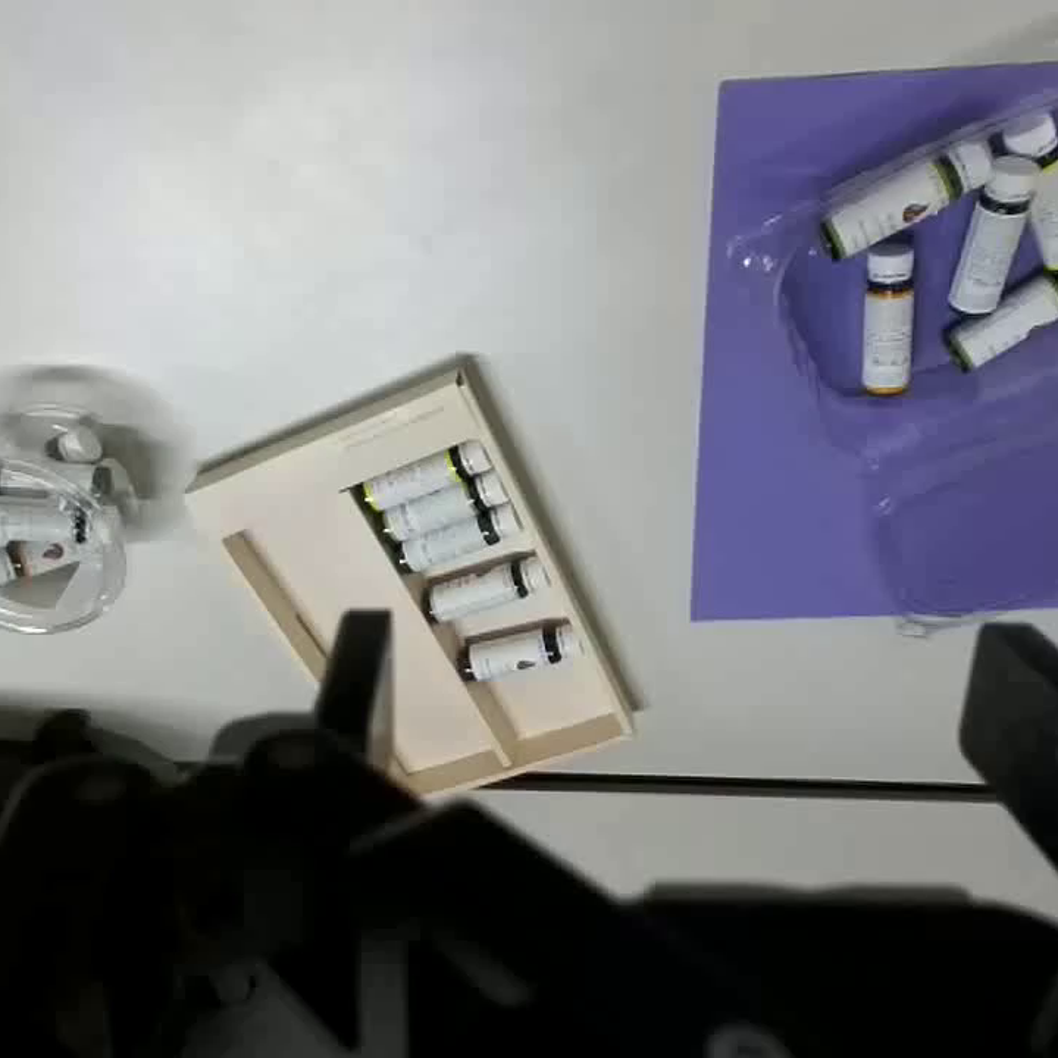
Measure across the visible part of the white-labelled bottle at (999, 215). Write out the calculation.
Real size ~ 8.1 cm
Edges: (966, 313), (1020, 157)
Size in pixels = sqrt((1020 - 966)**2 + (313 - 157)**2) = 165 px
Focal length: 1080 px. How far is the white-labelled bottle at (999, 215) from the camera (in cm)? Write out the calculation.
Distance = focal length * real size / size in pixels = 1080 * 8.1 / 165 = 53.0 cm
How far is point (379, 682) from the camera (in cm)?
13.5
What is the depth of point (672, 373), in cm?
61.0
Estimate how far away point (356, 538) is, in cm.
67.1
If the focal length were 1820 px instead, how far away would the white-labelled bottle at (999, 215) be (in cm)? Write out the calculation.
Distance = focal length * real size / size in pixels = 1820 * 8.1 / 165 = 89.3 cm
